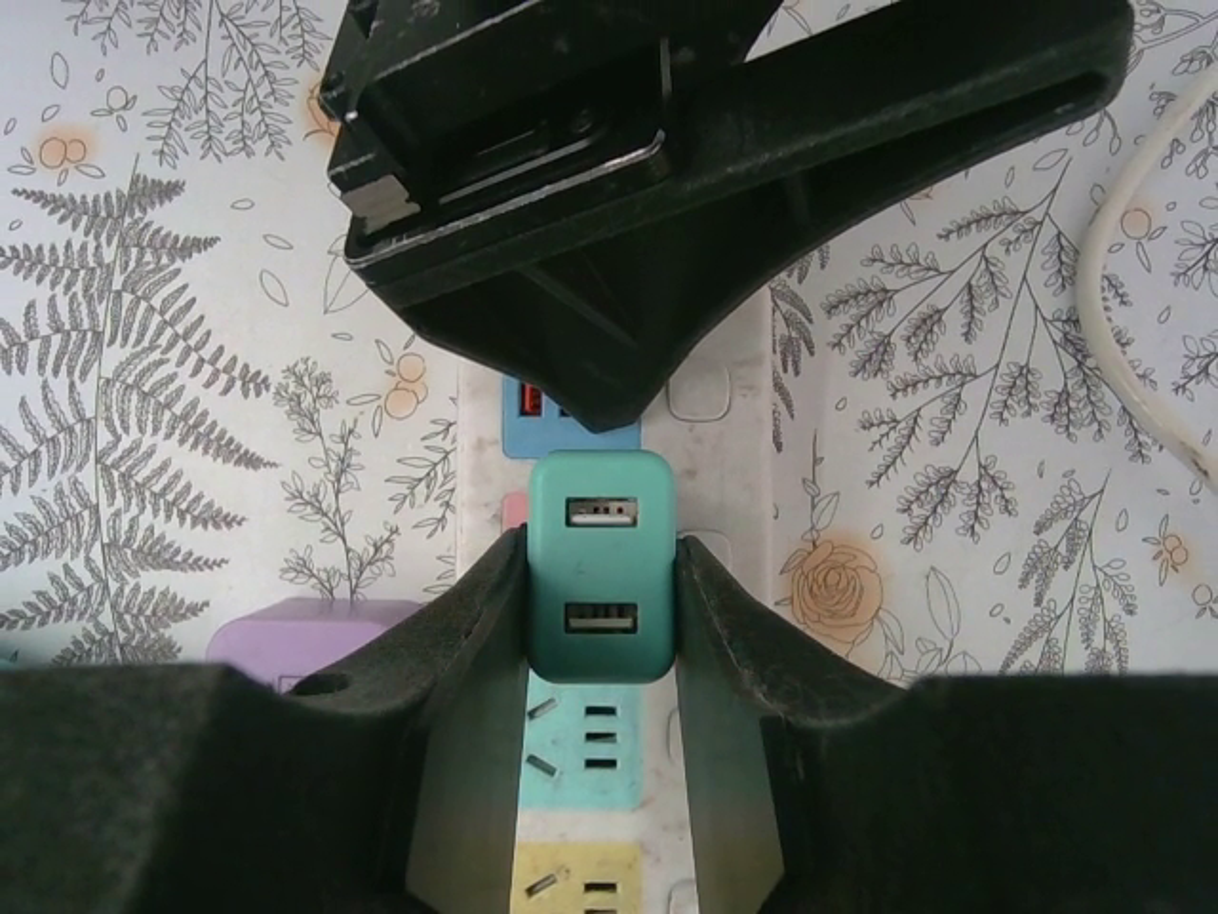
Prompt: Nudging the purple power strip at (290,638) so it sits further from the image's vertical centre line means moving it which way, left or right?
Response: left

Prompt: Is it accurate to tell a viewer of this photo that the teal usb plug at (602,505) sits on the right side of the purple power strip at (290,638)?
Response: yes

